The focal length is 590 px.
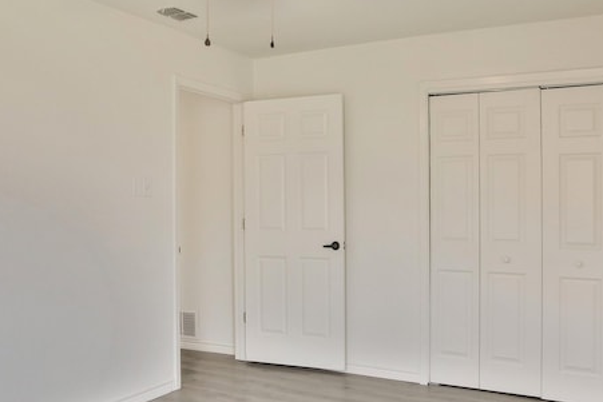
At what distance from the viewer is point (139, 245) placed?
373cm

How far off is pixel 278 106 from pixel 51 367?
247 cm

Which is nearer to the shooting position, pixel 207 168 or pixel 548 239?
pixel 548 239

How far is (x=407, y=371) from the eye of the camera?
423 centimetres

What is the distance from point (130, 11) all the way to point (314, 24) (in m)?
1.17

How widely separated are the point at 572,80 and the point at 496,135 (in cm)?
56

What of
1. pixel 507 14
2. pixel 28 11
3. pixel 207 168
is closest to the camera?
pixel 28 11

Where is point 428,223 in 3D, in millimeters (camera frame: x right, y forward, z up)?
(891, 4169, -161)

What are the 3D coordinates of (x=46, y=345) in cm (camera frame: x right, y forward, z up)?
(-137, 313, -77)

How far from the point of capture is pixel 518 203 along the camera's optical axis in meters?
3.92

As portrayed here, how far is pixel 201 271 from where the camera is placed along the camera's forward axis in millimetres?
5096

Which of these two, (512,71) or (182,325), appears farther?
(182,325)

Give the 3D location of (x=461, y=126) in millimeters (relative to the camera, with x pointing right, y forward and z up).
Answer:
(1100, 4098, 512)

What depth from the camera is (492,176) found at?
3989 millimetres

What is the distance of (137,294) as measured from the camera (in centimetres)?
371

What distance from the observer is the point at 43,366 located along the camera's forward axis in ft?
10.2

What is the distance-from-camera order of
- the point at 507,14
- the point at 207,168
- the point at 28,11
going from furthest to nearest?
the point at 207,168 > the point at 507,14 > the point at 28,11

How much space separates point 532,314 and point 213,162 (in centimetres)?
275

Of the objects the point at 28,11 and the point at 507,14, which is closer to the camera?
the point at 28,11

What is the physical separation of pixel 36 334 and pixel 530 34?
11.5 feet

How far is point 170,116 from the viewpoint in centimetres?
397

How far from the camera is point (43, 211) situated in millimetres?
3133

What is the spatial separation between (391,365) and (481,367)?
640 millimetres
